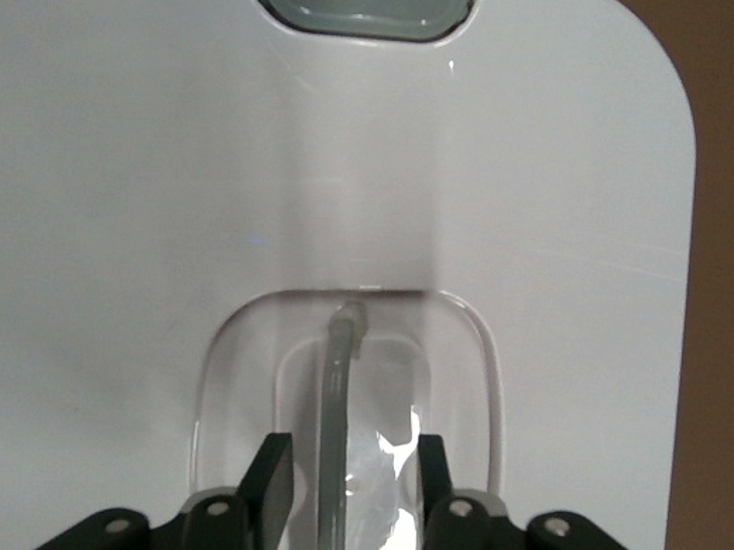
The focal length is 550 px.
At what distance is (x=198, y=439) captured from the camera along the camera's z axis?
16.5 centimetres

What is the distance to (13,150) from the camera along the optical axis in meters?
0.148

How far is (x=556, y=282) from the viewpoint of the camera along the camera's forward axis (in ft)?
0.574

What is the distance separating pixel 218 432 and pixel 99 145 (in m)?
0.089

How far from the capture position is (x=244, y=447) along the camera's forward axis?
0.168m

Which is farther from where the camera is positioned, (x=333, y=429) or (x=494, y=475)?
(x=494, y=475)

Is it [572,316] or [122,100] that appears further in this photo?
[572,316]

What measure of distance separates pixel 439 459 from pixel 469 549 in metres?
0.043

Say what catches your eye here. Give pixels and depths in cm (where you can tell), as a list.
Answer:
- lid (116, 189): 15.4 cm
- clear handle (342, 384)

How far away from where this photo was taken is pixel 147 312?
0.159 meters

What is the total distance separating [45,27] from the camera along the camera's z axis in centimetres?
14.5

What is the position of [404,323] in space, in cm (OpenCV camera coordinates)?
(1.2, 1.5, 16.9)

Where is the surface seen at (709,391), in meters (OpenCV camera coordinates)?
(0.235, 0.080, 0.364)

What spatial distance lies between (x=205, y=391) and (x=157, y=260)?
0.135 ft

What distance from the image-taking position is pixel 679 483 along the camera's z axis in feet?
1.202

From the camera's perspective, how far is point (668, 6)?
334 millimetres

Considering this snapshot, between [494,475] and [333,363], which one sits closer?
[333,363]

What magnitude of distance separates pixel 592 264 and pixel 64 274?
15.9 cm
